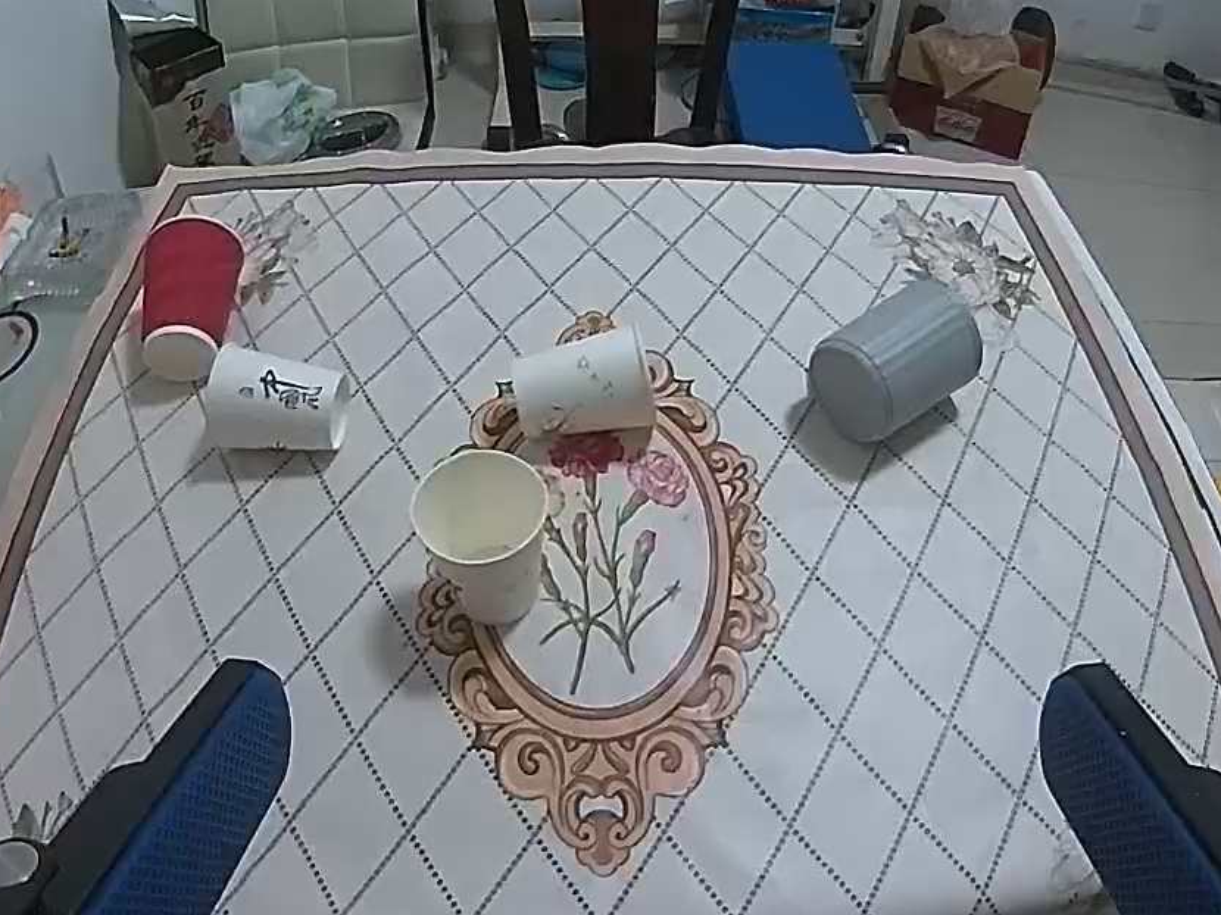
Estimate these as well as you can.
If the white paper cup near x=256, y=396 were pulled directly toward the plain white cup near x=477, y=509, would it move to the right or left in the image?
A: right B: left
A
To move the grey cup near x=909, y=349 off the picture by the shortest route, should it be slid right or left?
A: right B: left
A
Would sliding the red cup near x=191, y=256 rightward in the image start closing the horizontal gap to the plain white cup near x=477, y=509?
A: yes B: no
A
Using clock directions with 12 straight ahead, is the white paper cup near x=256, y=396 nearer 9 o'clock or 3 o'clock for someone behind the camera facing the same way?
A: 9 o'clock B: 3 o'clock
A
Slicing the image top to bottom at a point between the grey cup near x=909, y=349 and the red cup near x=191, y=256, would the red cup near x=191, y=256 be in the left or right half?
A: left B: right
A
